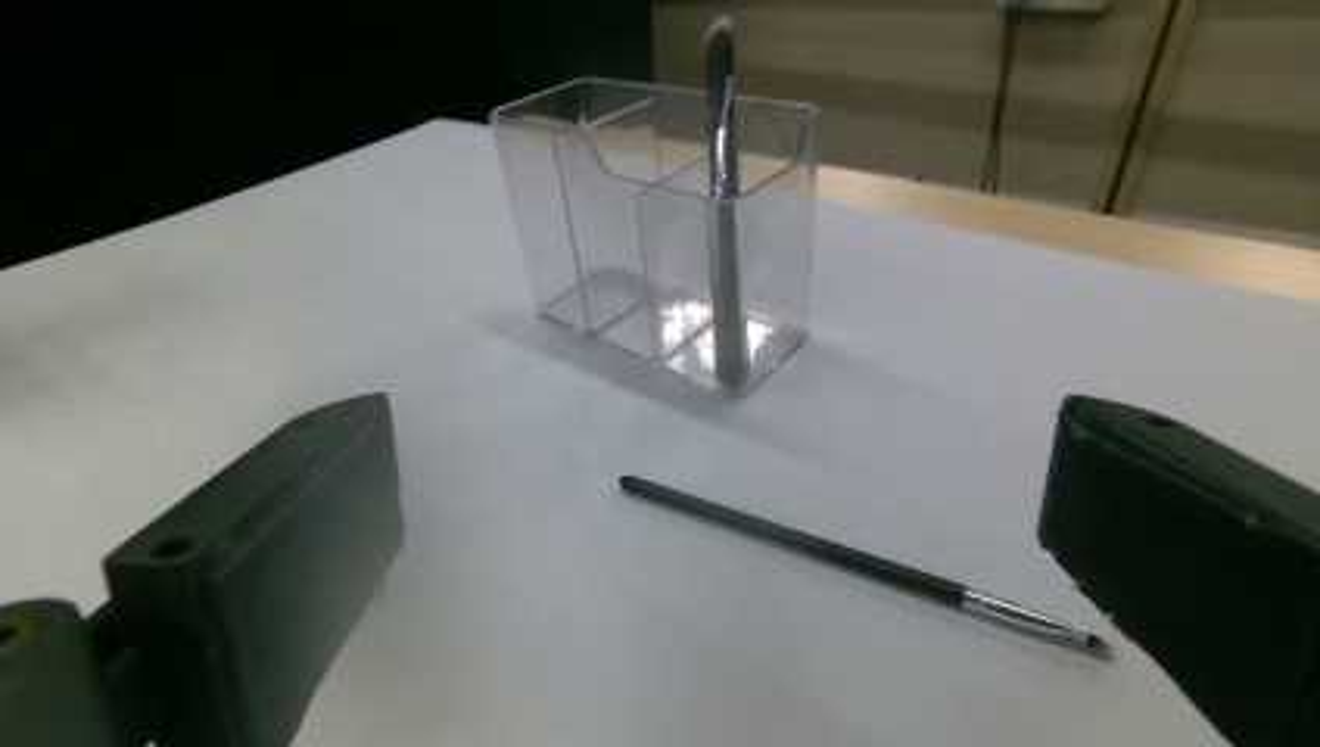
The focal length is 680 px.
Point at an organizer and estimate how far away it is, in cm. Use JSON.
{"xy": [617, 231], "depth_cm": 26.5}
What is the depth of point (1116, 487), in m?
0.070
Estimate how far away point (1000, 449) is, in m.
0.236
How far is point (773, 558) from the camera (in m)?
0.209
